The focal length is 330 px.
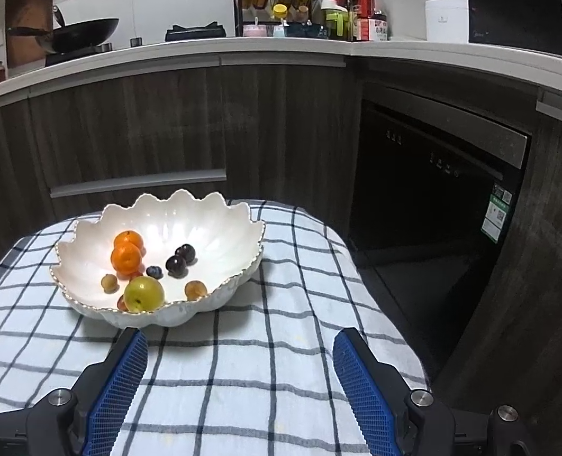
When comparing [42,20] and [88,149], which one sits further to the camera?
[42,20]

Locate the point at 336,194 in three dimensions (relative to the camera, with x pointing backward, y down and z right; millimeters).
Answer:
(-1059, -111, 184)

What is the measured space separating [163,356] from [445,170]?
0.56 meters

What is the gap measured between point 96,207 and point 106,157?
172 mm

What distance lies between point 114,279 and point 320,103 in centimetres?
75.3

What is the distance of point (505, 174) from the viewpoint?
1.313ft

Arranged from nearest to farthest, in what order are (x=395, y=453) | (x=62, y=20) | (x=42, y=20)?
(x=395, y=453) → (x=62, y=20) → (x=42, y=20)

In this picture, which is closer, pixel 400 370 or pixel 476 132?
pixel 400 370

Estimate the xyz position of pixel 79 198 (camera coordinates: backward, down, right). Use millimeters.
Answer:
(-885, -99, -631)

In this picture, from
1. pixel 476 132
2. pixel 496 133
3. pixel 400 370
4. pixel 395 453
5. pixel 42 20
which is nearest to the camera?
pixel 395 453

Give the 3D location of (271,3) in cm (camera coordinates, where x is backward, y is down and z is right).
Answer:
(-109.9, -91.1, -1.0)

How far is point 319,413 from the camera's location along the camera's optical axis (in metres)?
0.25

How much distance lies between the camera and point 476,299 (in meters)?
0.49

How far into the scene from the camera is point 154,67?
29.86 inches

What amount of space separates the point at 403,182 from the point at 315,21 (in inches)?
30.50

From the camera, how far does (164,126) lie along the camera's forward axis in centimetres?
84.8

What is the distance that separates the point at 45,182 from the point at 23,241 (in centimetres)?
47.5

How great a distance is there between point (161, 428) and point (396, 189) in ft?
2.33

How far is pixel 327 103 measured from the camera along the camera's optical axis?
0.91 meters

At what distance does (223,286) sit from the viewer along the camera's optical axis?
31.4cm

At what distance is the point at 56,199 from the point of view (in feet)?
2.84

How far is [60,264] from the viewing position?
0.34 metres
